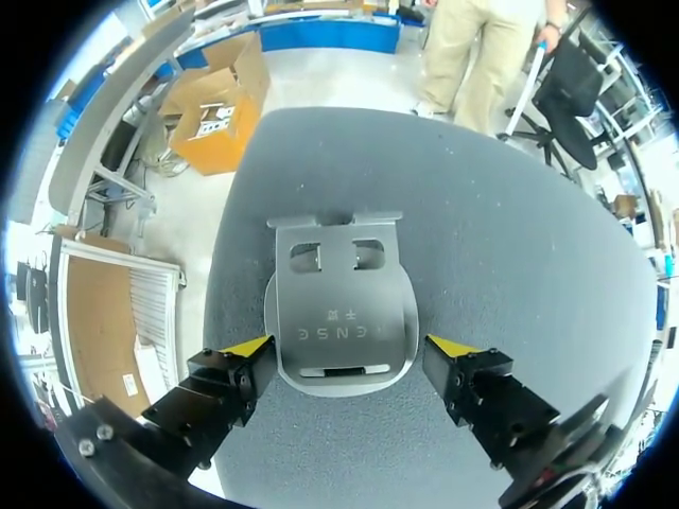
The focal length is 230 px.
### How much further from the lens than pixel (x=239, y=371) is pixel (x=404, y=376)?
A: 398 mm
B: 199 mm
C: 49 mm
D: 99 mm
C

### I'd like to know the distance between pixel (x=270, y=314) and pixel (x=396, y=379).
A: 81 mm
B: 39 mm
A

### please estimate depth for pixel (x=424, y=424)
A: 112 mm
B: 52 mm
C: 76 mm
A

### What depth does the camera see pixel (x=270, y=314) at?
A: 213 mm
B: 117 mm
B

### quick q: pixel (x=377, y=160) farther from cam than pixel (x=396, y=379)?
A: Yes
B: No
A

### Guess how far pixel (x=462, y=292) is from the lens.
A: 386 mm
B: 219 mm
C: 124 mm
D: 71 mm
C

